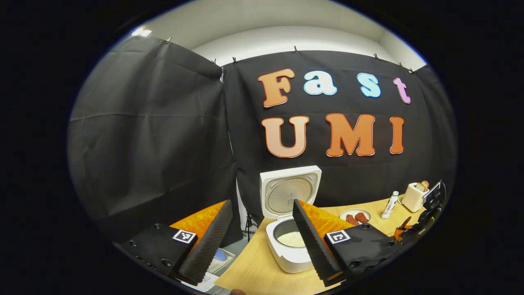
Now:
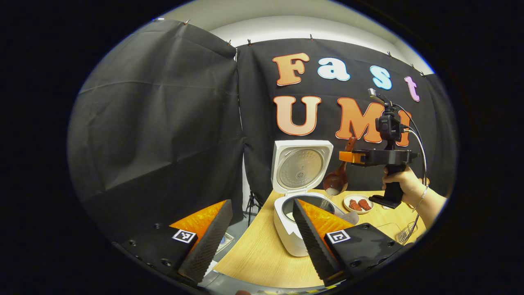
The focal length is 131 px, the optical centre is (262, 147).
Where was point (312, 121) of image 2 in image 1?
[302, 142]
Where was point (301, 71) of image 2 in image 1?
[287, 89]
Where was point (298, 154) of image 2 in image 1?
[284, 183]
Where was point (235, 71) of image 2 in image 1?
[221, 93]
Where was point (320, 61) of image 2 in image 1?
[305, 76]
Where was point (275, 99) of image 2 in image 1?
[263, 122]
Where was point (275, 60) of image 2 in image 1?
[260, 80]
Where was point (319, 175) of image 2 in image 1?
[310, 198]
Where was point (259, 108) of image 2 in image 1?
[248, 132]
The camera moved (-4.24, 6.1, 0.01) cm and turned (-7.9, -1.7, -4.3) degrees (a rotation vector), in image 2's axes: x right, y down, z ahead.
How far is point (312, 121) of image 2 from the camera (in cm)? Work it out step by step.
In image 1: (302, 142)
Lens distortion: small
With the camera's turn undone = (302, 142) rotated by (7.9, 1.7, 4.3) degrees = (308, 127)
Parallax in y = 127 - 121 = 6 px, too small to triangulate
Depth ≈ 78.4 cm
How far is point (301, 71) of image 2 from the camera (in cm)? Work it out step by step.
In image 1: (287, 89)
Lens distortion: too large to triangulate
Depth ≈ 73.8 cm
